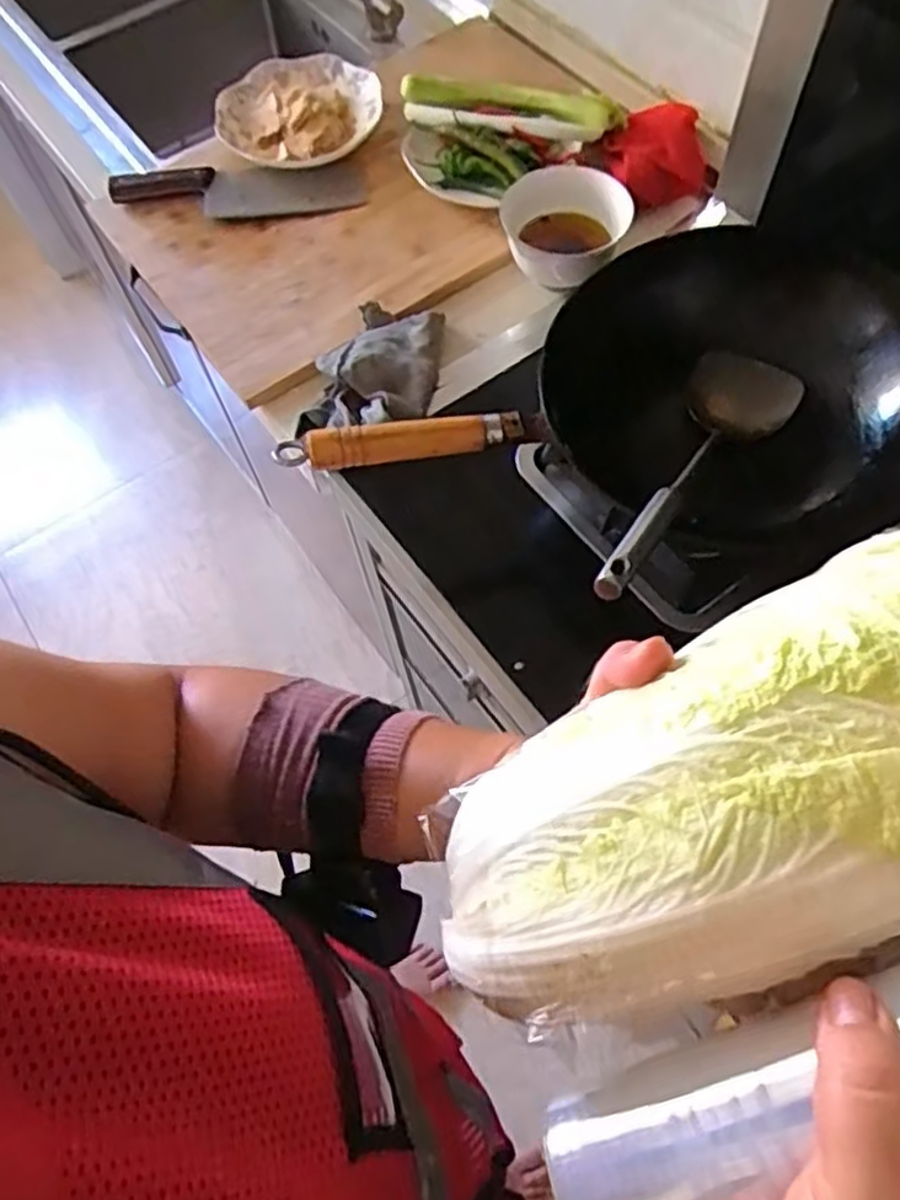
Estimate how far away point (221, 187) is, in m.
0.924
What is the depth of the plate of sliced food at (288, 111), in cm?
96.9
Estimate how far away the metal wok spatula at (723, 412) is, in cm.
59.3
